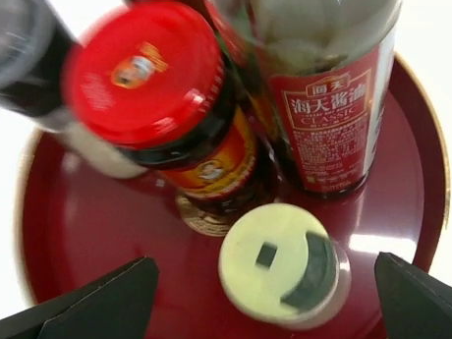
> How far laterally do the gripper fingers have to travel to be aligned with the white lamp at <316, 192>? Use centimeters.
can't see any white lamp
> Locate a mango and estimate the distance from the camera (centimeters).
not in the image
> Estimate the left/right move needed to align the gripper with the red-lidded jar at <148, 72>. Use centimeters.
left 4.6
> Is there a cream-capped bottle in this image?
yes
